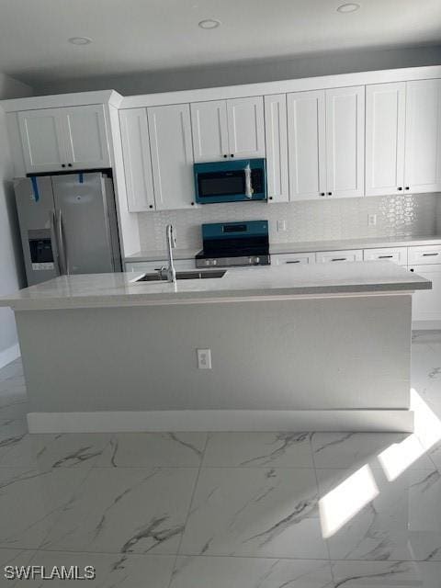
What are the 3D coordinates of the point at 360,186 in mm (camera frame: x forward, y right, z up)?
(4324, 1347, 1037)

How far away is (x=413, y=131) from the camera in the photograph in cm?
417

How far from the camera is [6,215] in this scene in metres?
4.25

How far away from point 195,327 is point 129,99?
2815mm

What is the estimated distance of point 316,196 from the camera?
4395mm

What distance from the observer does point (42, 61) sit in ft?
13.2

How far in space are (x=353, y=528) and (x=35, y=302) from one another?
187 centimetres

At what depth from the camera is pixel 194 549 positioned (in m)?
1.76

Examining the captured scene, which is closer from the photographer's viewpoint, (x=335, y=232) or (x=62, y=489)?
(x=62, y=489)

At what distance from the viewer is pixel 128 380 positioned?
2693 millimetres

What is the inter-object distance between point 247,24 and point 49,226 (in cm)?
241

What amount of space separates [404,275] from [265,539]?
1464 mm

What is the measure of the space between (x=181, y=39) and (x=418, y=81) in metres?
2.16

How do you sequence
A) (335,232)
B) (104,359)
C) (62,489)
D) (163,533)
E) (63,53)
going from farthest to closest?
1. (335,232)
2. (63,53)
3. (104,359)
4. (62,489)
5. (163,533)

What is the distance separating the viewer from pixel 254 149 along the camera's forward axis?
4348mm

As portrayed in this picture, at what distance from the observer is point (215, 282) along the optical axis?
99.1 inches

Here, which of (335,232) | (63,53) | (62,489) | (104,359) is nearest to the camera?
(62,489)

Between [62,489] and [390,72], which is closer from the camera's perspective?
[62,489]

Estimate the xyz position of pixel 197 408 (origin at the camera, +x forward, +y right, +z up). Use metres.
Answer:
(2.67, -0.14, -0.68)

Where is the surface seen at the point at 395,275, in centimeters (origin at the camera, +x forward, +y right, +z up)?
(239, 93, 10)

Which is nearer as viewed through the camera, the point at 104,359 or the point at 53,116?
the point at 104,359

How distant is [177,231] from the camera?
16.2ft

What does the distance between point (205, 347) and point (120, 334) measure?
0.50m
